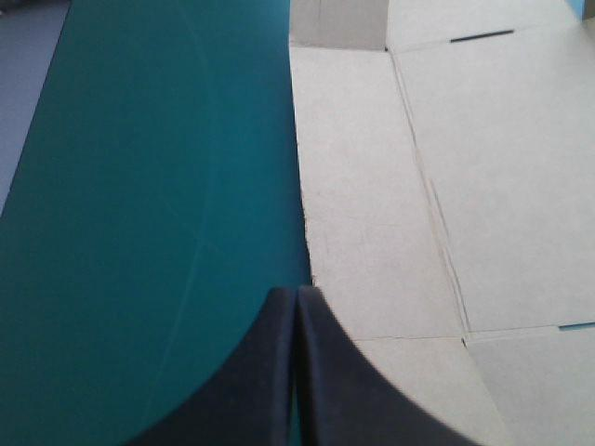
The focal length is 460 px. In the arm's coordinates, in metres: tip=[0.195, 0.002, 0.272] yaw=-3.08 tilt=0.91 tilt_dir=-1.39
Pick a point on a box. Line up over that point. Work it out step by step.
Box: pixel (372, 204)
Where the gripper would land: (348, 412)
Error right in the image ~ 0.031 m
Error up in the image ~ 0.148 m
Image right, in the arm's axes = (cos(yaw), sin(yaw)) = (cos(-3.08), sin(-3.08)) = (-0.998, -0.062)
Image up, in the arm's axes = (-sin(yaw), cos(yaw)) = (0.062, -0.998)
Move = error right * image right + error up * image up = 0.031 * (-0.998, -0.062) + 0.148 * (0.062, -0.998) = (-0.022, -0.150) m
Goal = tip + move = (0.195, 0.002) + (-0.022, -0.150) = (0.173, -0.148) m
Distance to move = sqrt((-0.022)**2 + (-0.150)**2) = 0.152 m
Lined up before moving (within 0.02 m)? 0.152 >= 0.02, so no
